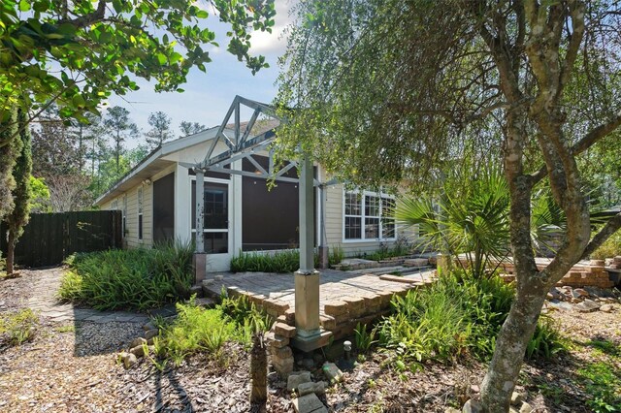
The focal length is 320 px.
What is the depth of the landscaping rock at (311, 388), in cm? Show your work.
Endpoints: (297, 390), (326, 386)
Real size ≈ 23.7 cm
Size in the image = √((326 − 297)² + (390 − 386)²) = 29 px
Depth = focal length × real size ÷ size in the image = 320 × 23.7 ÷ 29 = 261.5 cm
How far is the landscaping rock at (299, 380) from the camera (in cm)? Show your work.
Endpoints: (286, 386), (310, 373)
Real size ≈ 23.4 cm
Size in the image = √((310 − 286)² + (386 − 373)²) = 27 px
Depth = focal length × real size ÷ size in the image = 320 × 23.4 ÷ 27 = 277.3 cm
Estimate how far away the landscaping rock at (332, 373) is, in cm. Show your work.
Endpoints: (324, 363), (340, 381)
Real size ≈ 21.8 cm
Size in the image = √((340 − 324)² + (381 − 363)²) = 24 px
Depth = focal length × real size ÷ size in the image = 320 × 21.8 ÷ 24 = 290.7 cm
